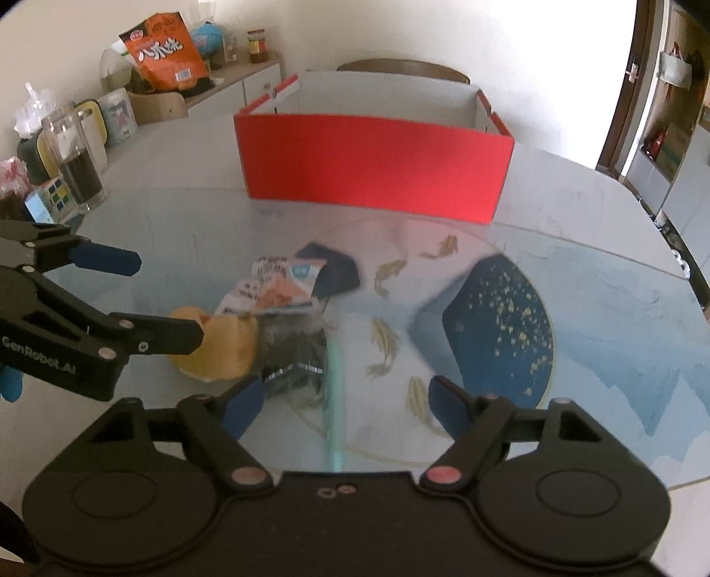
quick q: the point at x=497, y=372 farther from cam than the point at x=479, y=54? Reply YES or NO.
NO.

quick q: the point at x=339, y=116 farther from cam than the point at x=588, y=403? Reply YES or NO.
YES.

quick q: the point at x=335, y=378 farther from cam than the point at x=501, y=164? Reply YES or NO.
NO.

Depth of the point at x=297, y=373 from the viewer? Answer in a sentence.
Looking through the camera, the point at x=297, y=373 is about 20.1 cm away.

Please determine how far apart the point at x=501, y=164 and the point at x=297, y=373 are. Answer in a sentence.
The straight-line distance between the point at x=501, y=164 and the point at x=297, y=373 is 26.4 cm.

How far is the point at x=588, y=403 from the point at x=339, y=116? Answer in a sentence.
The estimated distance from the point at x=339, y=116 to the point at x=588, y=403 is 32.8 cm.

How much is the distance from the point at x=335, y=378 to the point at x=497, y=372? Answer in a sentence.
The point at x=497, y=372 lies at a distance from the point at x=335, y=378 of about 12.1 cm.

